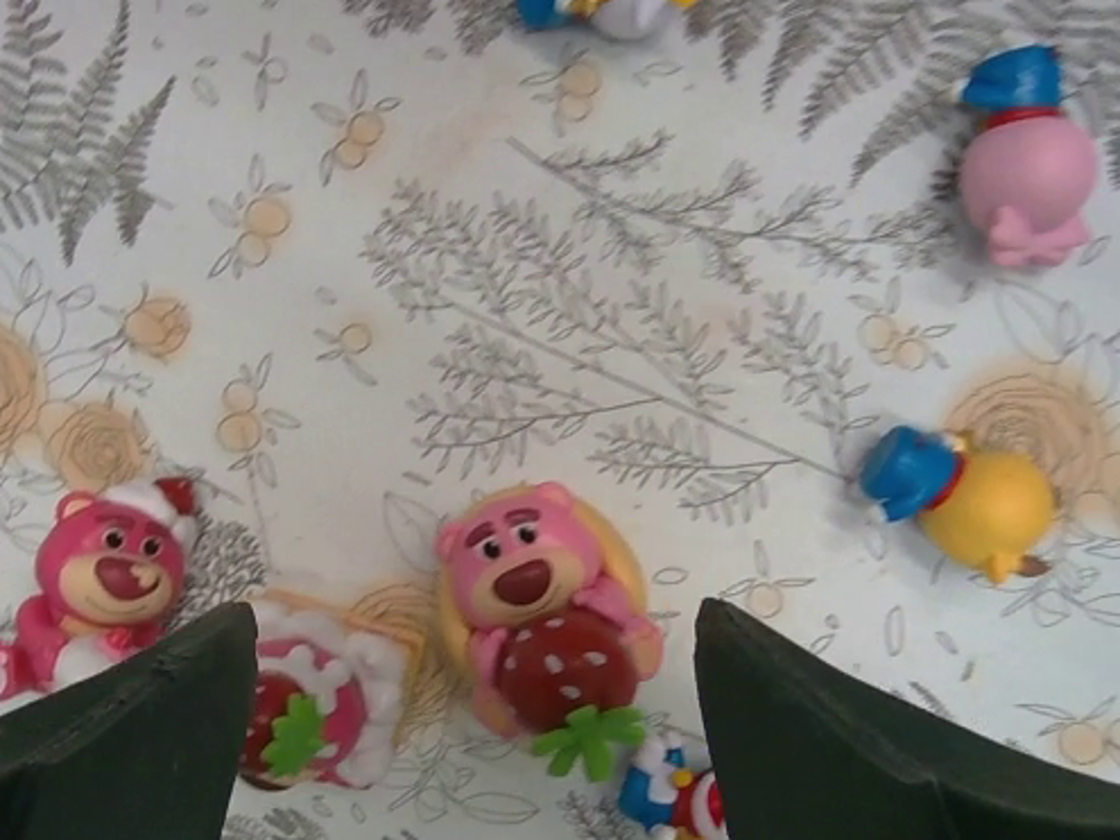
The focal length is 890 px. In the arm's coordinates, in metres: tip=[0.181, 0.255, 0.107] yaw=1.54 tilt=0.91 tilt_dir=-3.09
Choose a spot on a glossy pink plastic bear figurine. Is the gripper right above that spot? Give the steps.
Glossy pink plastic bear figurine: at (1032, 166)
Spot straight below the gripper: (504, 601)
Offset right in the image ≈ 0.124 m
Offset up in the image ≈ 0.102 m
Image right, in the arm's axes = (cos(yaw), sin(yaw)) = (cos(1.54), sin(1.54)) = (0.031, 1.000)
Image up, in the arm's axes = (-sin(yaw), cos(yaw)) = (-1.000, 0.031)
Move = offset right × image right + offset up × image up = 0.124 × (0.031, 1.000) + 0.102 × (-1.000, 0.031) = (-0.098, 0.127) m
Goal = tip + move = (0.181, 0.255) + (-0.098, 0.127) = (0.083, 0.382) m
Distance to move = √((-0.098)² + 0.127²) = 0.160 m
Lined up (within 0.02 m)? 0.160 ≥ 0.02, so no
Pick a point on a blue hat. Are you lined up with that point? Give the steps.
Blue hat: at (1012, 80)
Spot straight below the gripper: (504, 601)
Offset right in the image ≈ 0.122 m
Offset up in the image ≈ 0.125 m
Image right, in the arm's axes = (cos(yaw), sin(yaw)) = (cos(1.54), sin(1.54)) = (0.031, 1.000)
Image up, in the arm's axes = (-sin(yaw), cos(yaw)) = (-1.000, 0.031)
Move = offset right × image right + offset up × image up = 0.122 × (0.031, 1.000) + 0.125 × (-1.000, 0.031) = (-0.121, 0.126) m
Goal = tip + move = (0.181, 0.255) + (-0.121, 0.126) = (0.060, 0.381) m
Distance to move = √((-0.121)² + 0.126²) = 0.175 m
Lined up (within 0.02 m)? 0.175 ≥ 0.02, so no
